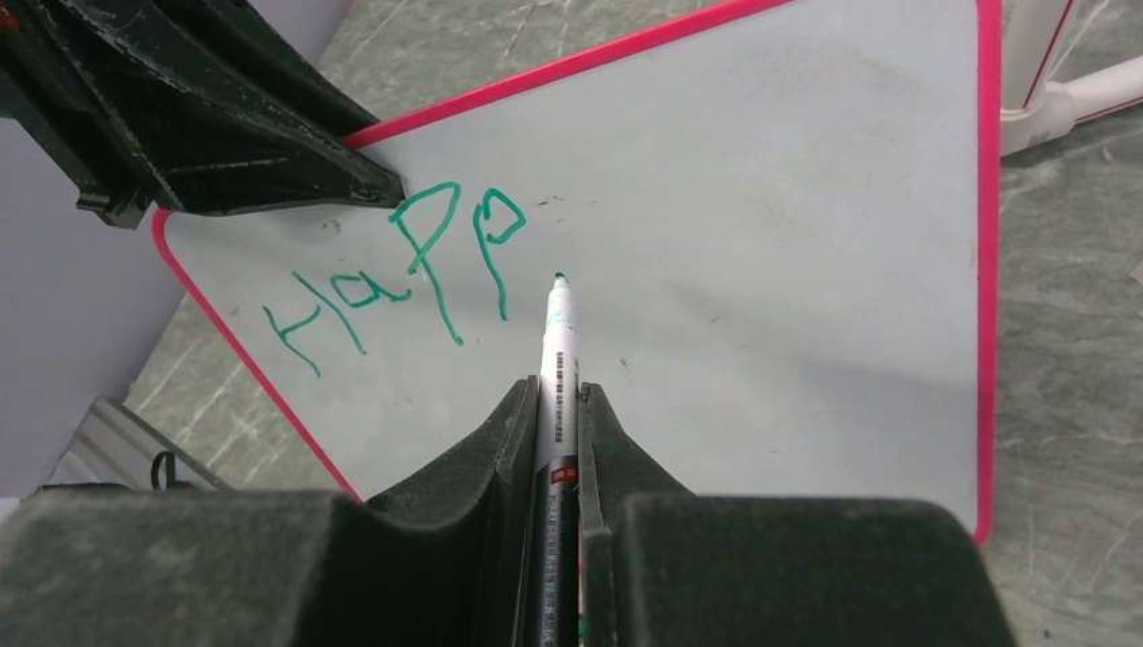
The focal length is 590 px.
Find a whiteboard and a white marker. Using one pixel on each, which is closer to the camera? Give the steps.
Whiteboard: pixel (736, 167), depth: about 20.3 cm
White marker: pixel (553, 569), depth: about 9.4 cm
Compare the depths: 9.4 < 20.3
Answer: white marker
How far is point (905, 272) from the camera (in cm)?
21.1
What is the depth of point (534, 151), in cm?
21.4
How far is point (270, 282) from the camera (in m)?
0.272
